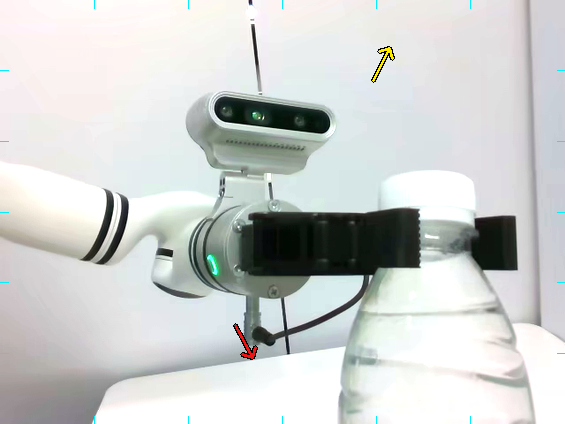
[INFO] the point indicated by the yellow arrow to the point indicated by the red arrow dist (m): 0.456
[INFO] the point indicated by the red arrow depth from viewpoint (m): 0.752
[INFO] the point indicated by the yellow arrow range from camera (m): 0.693
